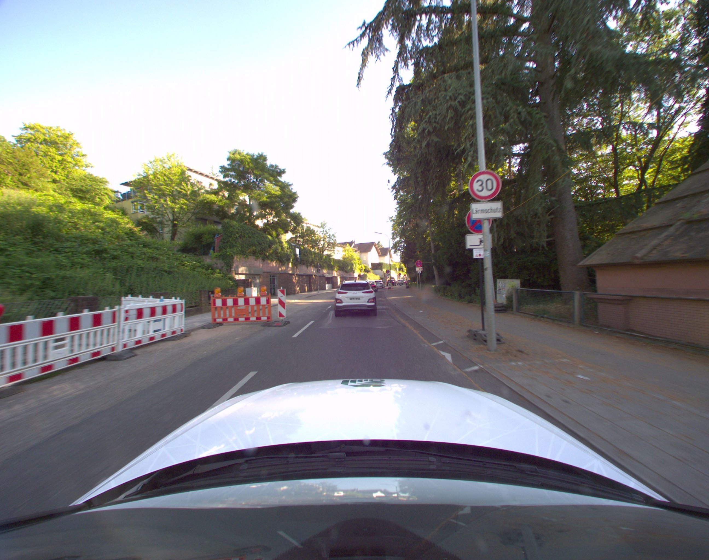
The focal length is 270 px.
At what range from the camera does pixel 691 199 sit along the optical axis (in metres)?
6.54

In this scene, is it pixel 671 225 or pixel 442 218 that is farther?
pixel 442 218

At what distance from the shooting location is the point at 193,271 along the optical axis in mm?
17830

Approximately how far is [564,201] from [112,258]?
2176 cm

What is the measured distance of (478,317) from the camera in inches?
349

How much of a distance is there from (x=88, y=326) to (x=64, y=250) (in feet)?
38.5

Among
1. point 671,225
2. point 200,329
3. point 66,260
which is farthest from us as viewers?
point 66,260

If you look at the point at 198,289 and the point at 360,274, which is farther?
the point at 360,274

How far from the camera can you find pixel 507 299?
985cm

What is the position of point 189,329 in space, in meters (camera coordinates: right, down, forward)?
(-5.60, 1.64, 8.72)

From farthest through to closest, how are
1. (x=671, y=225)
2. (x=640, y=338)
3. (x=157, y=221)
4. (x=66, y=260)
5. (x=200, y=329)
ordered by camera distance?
(x=157, y=221) > (x=66, y=260) > (x=200, y=329) > (x=671, y=225) > (x=640, y=338)

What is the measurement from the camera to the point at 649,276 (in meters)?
5.97

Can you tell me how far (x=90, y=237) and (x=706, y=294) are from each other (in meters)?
23.9

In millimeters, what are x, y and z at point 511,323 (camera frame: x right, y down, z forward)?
(4357, 1288, 7623)

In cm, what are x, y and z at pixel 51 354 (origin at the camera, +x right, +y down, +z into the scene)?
(-679, 166, 585)

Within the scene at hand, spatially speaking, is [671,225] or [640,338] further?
[671,225]

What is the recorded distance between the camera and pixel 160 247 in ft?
64.2

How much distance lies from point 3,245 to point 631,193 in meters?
24.4

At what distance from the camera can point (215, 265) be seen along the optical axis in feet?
67.6

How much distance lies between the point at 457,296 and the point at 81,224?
2351 centimetres

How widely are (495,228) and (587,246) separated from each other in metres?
5.06

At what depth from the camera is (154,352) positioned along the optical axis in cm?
619

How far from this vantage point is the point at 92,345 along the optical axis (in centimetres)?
677
